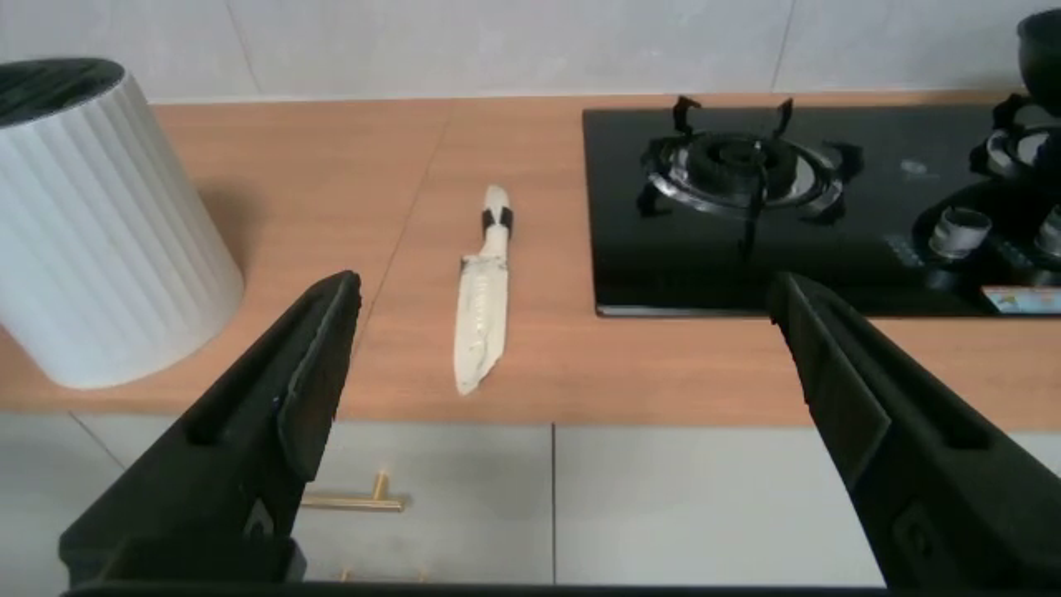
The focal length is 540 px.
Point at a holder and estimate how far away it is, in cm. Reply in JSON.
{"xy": [100, 216], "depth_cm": 35.9}
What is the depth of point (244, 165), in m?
0.65
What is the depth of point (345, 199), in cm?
59.3
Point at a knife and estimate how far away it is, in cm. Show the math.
Position in the image: (483, 291)
Edges: (458, 288), (508, 291)
Size in pixels = √((508 - 458)² + (291 - 288)²) = 50 px
Physical size ≈ 4.3 cm
Distance from the camera = focal length · physical size / size in pixels = 540 · 4.3 / 50 = 46.4 cm
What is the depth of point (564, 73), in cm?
84.0
